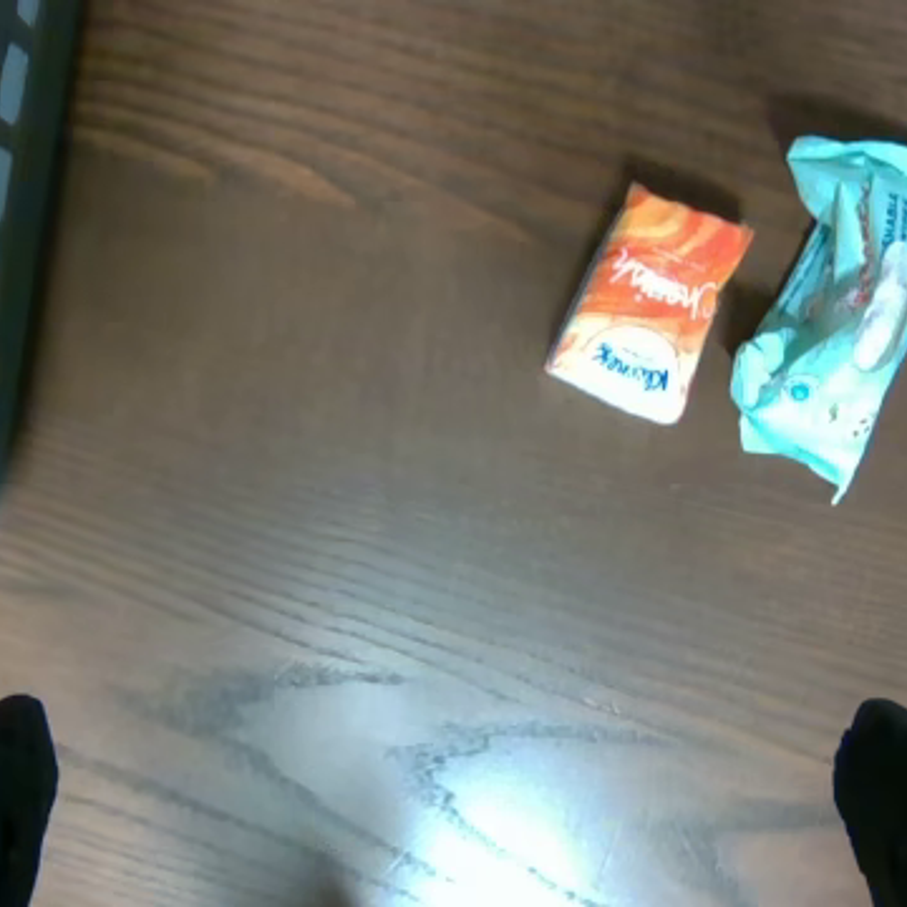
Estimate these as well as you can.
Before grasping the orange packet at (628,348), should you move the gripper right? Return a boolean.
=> true
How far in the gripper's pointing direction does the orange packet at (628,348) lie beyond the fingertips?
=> 20.3 centimetres
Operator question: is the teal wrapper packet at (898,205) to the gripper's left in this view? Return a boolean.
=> false
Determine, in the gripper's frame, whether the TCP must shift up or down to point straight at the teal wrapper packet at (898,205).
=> up
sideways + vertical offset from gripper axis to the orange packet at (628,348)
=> right 6.5 centimetres, down 2.0 centimetres
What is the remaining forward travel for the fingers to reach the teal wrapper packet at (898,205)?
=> 20.9 centimetres
